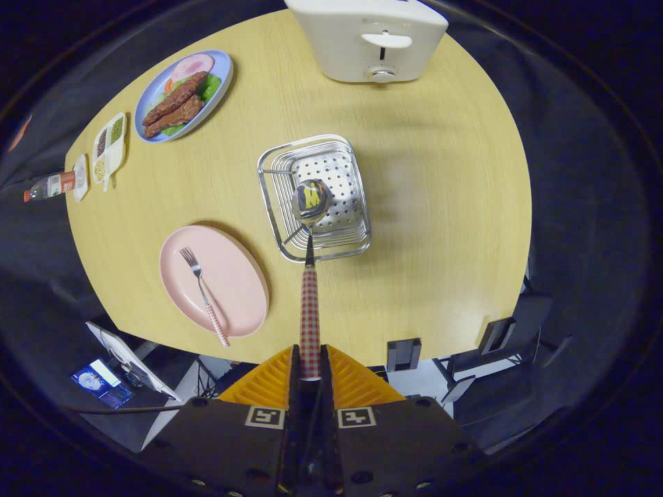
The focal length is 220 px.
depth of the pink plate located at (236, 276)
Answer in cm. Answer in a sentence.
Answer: From where the picture was taken, the pink plate located at (236, 276) is about 29.2 cm away.
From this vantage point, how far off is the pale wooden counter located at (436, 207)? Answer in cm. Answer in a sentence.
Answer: The pale wooden counter located at (436, 207) lies at roughly 23.7 cm from the camera.
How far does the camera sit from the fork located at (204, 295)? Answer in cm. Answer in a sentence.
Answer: Measured from the camera, the fork located at (204, 295) is 30.2 cm away.
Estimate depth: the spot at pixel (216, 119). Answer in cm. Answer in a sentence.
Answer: In camera coordinates, the spot at pixel (216, 119) has a depth of 22.4 cm.
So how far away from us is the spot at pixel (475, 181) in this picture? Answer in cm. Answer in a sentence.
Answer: The camera sees the spot at pixel (475, 181) at a depth of 21.8 cm.
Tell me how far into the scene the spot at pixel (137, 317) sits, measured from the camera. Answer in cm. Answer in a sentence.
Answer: From the viewpoint of this photo, the spot at pixel (137, 317) is 40.3 cm away.
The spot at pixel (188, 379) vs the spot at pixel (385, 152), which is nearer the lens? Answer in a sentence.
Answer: Between the spot at pixel (188, 379) and the spot at pixel (385, 152), the one closer to the camera is the spot at pixel (385, 152).
